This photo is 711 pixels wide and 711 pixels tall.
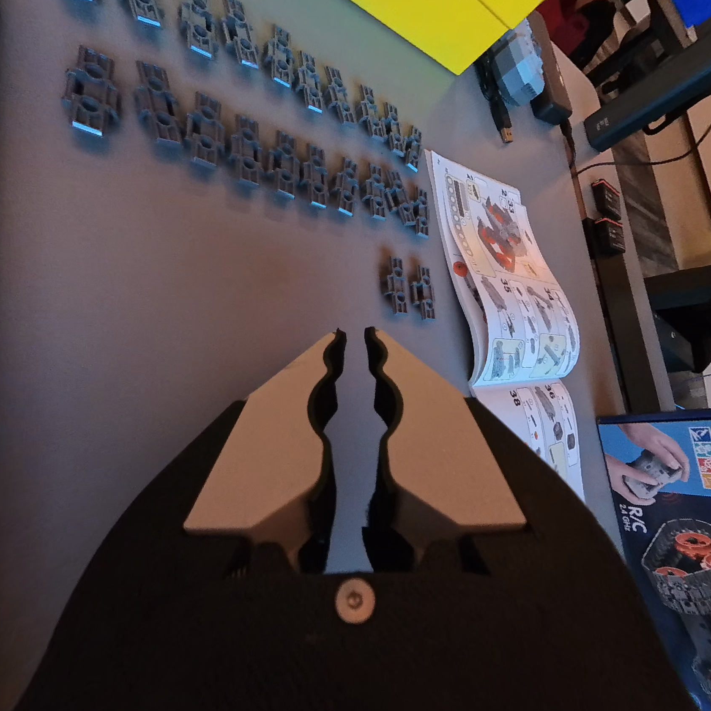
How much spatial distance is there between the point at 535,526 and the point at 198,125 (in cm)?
20.4

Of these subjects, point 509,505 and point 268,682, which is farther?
point 509,505

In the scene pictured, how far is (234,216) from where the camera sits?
0.168 meters

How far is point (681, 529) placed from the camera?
0.897 ft

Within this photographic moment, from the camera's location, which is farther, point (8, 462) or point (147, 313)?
point (147, 313)

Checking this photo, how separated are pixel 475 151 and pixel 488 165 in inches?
0.69

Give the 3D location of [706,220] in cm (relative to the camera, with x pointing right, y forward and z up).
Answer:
(507.8, 488.5, 194.0)

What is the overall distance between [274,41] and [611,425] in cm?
39.6

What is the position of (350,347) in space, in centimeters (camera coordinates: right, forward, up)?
(-0.2, 18.9, 0.4)

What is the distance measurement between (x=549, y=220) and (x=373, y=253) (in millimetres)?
258

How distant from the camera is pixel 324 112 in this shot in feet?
0.704

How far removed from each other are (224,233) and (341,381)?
3.59 inches

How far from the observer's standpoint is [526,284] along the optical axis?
27.2 centimetres

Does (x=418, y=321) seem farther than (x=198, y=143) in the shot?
Yes

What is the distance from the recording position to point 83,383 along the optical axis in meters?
0.122

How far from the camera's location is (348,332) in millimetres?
190

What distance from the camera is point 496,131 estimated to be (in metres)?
0.337

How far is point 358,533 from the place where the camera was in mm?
168

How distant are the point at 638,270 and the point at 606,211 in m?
0.115

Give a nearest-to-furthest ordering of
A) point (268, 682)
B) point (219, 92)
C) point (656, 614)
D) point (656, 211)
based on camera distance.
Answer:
point (268, 682), point (219, 92), point (656, 614), point (656, 211)

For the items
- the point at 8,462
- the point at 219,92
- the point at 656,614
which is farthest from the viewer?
the point at 656,614

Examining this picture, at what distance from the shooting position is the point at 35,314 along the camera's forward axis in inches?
4.71

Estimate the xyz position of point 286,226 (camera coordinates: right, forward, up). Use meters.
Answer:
(-0.036, 0.183, 0.068)
